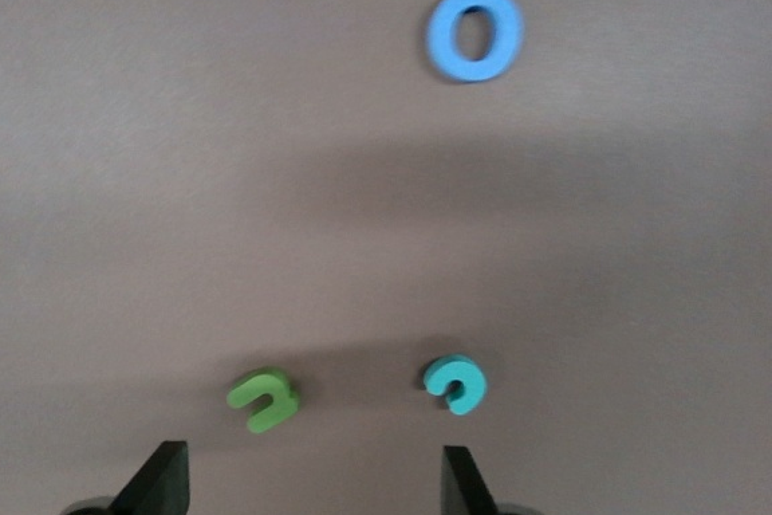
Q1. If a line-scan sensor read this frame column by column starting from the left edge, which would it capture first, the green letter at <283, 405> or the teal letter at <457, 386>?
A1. the green letter

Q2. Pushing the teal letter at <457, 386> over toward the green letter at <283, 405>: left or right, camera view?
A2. left

